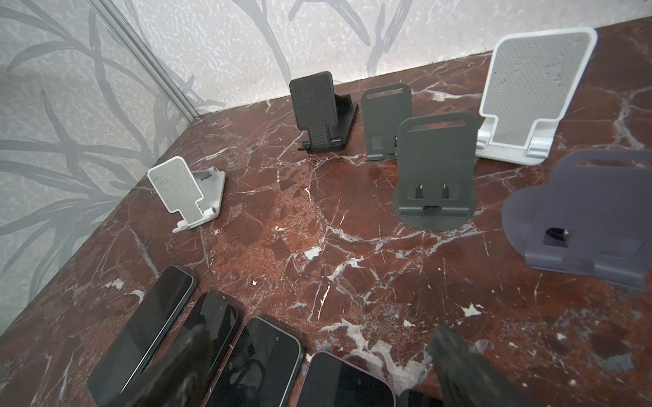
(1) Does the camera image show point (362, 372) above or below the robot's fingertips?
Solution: Point (362, 372) appears below the robot's fingertips in the camera image.
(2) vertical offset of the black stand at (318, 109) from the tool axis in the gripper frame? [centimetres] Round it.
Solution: The gripper's vertical error to the black stand at (318, 109), expressed in its own frame, is 5 cm up.
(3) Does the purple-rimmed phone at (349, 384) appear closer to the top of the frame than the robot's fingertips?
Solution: No.
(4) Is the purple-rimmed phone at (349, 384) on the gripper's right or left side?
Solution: My answer: right.
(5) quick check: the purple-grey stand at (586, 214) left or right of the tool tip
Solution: That's right.
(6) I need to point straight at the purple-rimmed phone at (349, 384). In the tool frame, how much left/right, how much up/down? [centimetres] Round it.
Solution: Go 3 cm to the right and 11 cm down.
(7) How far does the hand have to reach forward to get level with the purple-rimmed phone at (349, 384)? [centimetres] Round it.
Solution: Estimated 4 cm.
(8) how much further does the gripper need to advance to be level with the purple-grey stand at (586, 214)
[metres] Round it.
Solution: The purple-grey stand at (586, 214) is 0.06 m ahead.
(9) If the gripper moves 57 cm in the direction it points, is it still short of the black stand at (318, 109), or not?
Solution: No
